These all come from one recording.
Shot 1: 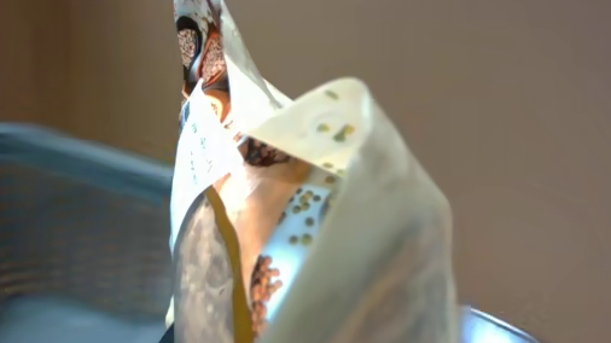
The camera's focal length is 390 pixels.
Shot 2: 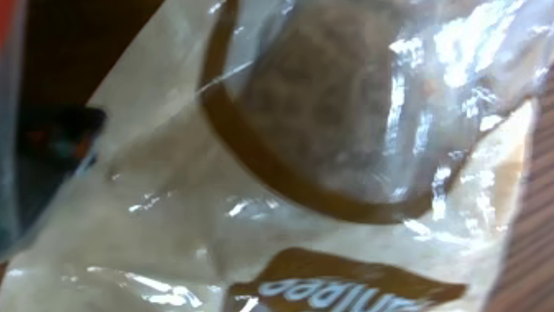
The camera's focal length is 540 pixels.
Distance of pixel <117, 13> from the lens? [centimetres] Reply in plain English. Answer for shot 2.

Estimated at 9.8 cm.

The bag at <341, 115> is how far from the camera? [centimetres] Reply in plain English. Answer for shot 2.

14.1 cm or so.

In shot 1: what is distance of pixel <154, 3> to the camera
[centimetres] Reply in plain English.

Its depth is about 62.6 cm.

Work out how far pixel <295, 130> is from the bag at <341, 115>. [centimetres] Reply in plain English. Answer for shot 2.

They're about 1.5 cm apart.

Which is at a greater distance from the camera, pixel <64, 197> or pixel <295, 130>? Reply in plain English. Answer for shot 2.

Pixel <295, 130> is further away.

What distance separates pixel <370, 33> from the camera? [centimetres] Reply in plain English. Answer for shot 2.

Depth: 14.1 cm.

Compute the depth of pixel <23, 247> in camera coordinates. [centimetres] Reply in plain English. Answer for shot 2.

Depth: 9.6 cm.

